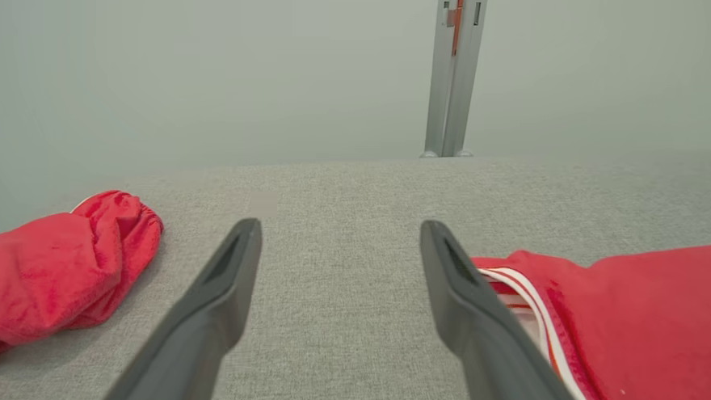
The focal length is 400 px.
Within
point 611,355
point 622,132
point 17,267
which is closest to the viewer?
point 611,355

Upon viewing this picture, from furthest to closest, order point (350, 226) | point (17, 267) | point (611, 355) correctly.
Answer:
point (350, 226), point (17, 267), point (611, 355)

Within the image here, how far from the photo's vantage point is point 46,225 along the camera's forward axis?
298mm

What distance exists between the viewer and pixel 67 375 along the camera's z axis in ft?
0.692

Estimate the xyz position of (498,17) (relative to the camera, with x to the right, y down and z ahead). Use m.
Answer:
(0.233, -0.298, 0.662)

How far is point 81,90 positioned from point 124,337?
2.042 feet

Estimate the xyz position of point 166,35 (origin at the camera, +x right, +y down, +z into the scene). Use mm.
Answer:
(-315, -273, 636)

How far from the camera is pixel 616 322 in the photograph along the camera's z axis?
202mm

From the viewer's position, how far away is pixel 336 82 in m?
0.695

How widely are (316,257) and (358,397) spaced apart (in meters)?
0.114

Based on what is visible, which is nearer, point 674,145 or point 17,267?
point 17,267

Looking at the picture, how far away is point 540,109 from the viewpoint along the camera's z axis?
0.747 m

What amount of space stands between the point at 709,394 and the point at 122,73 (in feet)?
2.637

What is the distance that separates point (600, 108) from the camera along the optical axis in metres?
0.752

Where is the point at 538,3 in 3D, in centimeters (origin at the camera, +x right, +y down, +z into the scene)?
(29.3, -31.6, 65.5)

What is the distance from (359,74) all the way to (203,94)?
280 mm

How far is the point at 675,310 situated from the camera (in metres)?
0.213

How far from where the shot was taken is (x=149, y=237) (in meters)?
0.289

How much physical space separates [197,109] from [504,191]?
21.86 inches

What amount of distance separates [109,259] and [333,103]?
1.735ft

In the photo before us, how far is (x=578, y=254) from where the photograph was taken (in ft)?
0.973

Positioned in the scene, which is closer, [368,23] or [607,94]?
[368,23]
